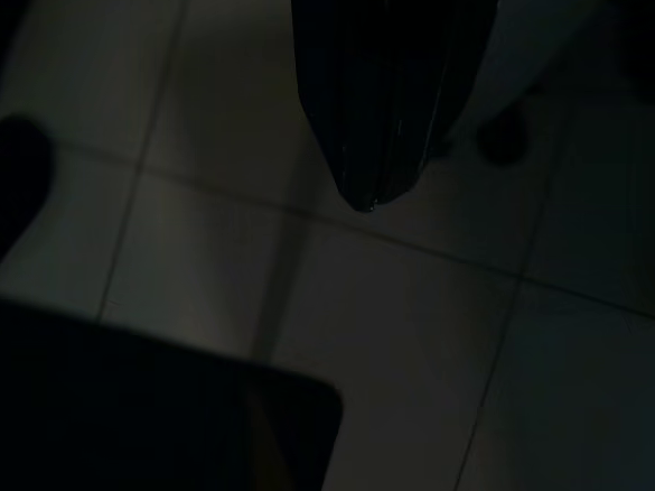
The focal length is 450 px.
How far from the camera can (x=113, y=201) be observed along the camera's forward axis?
641mm

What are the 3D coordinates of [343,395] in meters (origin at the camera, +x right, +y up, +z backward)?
(0.024, -0.226, -0.666)

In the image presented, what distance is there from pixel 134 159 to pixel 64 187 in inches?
4.33

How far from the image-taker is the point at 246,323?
65.5 centimetres

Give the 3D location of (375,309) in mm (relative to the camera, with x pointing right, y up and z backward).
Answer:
(71, -95, -652)

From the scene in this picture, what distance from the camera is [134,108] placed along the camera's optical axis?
63.1 centimetres

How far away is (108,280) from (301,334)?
29.4 cm

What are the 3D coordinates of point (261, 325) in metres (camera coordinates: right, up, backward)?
(-0.097, -0.118, -0.655)

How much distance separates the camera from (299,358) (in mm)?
660

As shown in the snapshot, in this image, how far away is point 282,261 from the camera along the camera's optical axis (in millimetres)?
646

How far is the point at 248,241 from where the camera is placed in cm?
64.5

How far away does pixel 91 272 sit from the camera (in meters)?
0.65

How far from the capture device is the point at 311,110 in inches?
3.12

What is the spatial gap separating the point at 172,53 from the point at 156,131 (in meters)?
0.11

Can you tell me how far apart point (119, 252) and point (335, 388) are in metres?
0.38

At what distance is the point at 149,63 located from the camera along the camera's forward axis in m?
0.63

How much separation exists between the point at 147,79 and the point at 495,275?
57.3 centimetres

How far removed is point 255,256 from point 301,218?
8.7cm
